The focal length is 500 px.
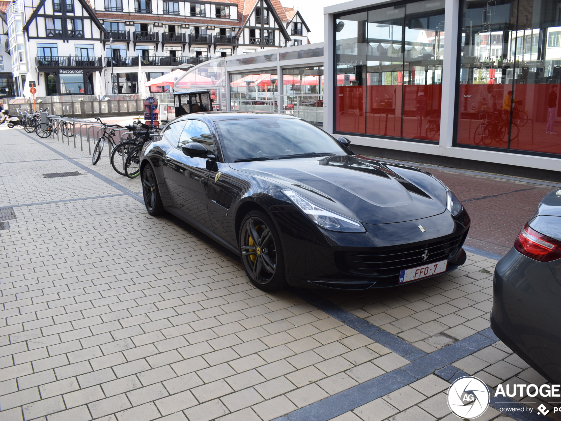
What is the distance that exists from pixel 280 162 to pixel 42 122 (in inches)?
884

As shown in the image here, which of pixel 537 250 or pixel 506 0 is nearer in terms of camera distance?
pixel 537 250

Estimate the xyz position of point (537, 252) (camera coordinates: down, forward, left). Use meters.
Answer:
(0.21, 2.53, -1.31)

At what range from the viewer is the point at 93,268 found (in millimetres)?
5303

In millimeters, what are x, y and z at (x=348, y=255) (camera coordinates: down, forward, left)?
(346, 3838, -521)

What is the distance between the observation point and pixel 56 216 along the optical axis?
301 inches

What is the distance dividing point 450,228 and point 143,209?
209 inches

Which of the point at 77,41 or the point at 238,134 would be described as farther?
the point at 77,41

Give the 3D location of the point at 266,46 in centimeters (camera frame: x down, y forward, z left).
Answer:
(-2501, 7681, 205)

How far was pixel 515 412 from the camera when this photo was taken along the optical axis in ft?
9.10

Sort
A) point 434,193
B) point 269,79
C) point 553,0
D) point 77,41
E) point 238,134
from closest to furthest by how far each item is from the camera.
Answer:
point 434,193 < point 238,134 < point 553,0 < point 269,79 < point 77,41

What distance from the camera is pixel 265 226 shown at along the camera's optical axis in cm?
438

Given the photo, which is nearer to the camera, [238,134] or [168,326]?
[168,326]

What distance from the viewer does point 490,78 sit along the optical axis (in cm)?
1096

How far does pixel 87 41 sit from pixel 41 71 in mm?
6856

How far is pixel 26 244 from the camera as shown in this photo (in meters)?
6.21

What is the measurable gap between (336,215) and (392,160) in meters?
10.1

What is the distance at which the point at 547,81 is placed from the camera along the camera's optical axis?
9.86 m

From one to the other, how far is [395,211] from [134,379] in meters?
2.32

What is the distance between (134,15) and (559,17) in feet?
221

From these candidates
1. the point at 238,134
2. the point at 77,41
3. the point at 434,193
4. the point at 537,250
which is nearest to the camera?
the point at 537,250

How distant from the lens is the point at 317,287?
4.01m

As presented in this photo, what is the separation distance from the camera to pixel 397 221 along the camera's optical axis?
401 centimetres
